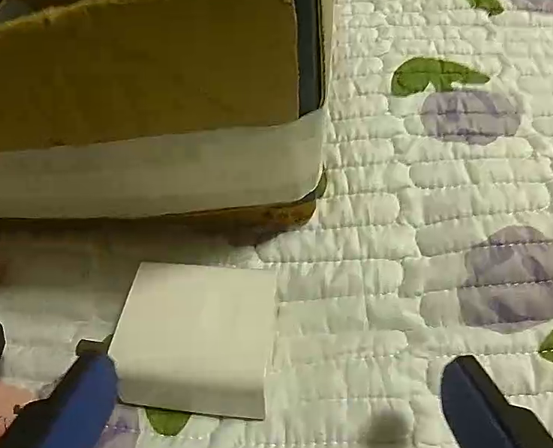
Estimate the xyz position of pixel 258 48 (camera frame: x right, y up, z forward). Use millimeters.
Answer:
(-4, 43, 107)

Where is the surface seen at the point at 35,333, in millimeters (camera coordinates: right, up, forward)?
(-95, -43, 162)

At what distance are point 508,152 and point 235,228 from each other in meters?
0.121

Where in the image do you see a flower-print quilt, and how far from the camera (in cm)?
(506, 192), 17.0 cm

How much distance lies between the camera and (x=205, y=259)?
17.9 centimetres

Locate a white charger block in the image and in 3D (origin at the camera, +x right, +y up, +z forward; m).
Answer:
(199,334), at (-0.024, -0.034, 0.139)

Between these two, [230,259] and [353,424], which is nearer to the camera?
[353,424]

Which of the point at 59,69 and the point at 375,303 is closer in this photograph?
the point at 59,69

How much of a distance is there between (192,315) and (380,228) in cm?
7.8

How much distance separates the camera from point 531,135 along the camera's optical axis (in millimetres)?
184

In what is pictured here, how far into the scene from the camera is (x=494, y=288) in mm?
150

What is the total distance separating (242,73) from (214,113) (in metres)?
0.016

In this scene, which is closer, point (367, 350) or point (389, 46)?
point (367, 350)

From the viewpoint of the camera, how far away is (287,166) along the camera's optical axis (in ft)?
0.487

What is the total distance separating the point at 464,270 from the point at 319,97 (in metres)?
0.081

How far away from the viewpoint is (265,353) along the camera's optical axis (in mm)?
134

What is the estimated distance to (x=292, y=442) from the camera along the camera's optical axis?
0.130 m

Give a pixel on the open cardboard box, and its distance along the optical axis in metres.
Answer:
[101, 87], 0.115 metres

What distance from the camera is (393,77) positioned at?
0.217 m

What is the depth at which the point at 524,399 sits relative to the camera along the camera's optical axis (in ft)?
0.413
